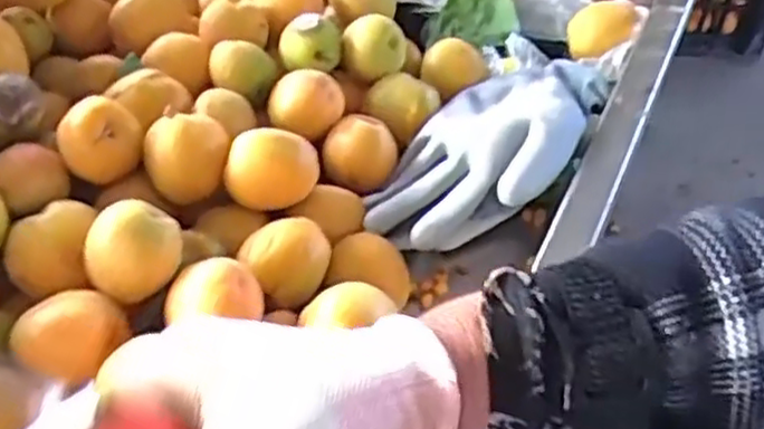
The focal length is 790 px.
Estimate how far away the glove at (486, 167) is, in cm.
52.7
